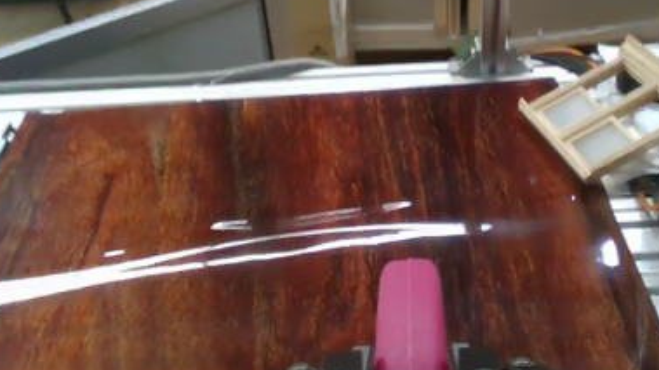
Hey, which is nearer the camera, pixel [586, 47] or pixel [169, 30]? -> Pixel [169, 30], it seems.
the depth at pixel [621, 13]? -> Its depth is about 223.9 cm.
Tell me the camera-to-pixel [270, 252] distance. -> It's roughly 71.7 cm from the lens.
